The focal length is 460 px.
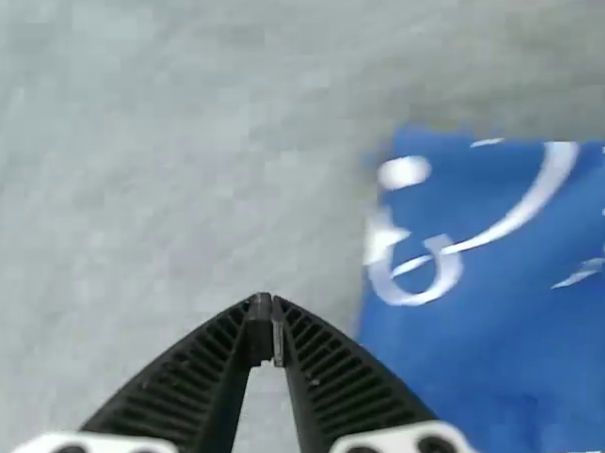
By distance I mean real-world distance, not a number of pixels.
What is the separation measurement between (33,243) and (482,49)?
0.189 metres

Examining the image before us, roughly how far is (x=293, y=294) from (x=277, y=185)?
4.8 cm

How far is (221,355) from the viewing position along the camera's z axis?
10.5 cm

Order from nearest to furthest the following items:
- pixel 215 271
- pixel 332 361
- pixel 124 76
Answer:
pixel 332 361 < pixel 124 76 < pixel 215 271

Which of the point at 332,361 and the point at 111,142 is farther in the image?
the point at 111,142

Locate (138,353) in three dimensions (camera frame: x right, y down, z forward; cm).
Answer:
(-7.4, 5.8, 20.5)

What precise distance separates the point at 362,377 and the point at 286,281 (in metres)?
0.100

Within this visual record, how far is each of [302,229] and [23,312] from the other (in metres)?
0.129

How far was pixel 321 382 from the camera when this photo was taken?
0.311 feet

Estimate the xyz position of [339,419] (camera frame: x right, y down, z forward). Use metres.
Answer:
(0.007, 0.035, 0.084)

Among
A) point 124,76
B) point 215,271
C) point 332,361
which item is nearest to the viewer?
point 332,361

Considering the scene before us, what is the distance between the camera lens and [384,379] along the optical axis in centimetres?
9.4

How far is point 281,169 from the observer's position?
177mm

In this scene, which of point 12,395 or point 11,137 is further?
point 12,395

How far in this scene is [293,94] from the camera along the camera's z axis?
6.61 inches

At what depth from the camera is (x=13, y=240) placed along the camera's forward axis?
18.6cm

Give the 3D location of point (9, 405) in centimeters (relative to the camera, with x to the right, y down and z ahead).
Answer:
(-14.1, 8.6, 21.5)

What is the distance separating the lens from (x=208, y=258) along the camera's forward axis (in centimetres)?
19.0

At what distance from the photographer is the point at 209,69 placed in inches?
6.48

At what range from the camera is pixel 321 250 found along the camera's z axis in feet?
0.620

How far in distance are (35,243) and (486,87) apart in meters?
0.187

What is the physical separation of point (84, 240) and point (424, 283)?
0.455 feet

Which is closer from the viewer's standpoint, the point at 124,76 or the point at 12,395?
the point at 124,76
